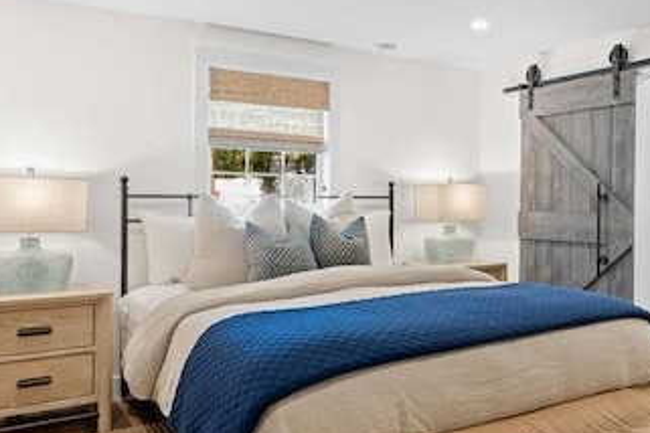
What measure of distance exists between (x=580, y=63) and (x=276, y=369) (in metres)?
3.69

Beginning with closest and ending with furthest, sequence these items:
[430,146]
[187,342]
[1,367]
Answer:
[187,342], [1,367], [430,146]

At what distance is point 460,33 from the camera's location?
13.9 ft

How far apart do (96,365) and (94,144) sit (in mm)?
1323

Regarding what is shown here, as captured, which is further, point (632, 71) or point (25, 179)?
point (632, 71)

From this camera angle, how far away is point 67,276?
323 centimetres

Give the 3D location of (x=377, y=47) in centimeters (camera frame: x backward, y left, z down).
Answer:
(-456, -38, -120)

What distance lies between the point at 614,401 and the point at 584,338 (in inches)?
9.7

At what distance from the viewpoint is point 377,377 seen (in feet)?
6.13

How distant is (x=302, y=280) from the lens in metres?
2.82

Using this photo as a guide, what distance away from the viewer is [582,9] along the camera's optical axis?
3735 mm

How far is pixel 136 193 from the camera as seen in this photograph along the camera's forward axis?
3.80m

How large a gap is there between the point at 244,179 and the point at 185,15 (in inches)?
42.2

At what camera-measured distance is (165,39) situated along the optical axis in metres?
3.92

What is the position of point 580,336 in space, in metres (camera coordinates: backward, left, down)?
(-2.29, -0.96, 0.46)

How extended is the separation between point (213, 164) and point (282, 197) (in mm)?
506

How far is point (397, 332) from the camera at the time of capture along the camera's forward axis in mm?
2006

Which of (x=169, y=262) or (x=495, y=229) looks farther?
(x=495, y=229)

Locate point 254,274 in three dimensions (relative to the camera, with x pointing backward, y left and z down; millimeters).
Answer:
(-3145, 356, 298)

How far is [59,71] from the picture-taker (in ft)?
11.9

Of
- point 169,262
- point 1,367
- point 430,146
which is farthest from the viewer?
point 430,146

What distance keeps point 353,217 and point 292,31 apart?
1.29m

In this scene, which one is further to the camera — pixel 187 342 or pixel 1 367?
pixel 1 367
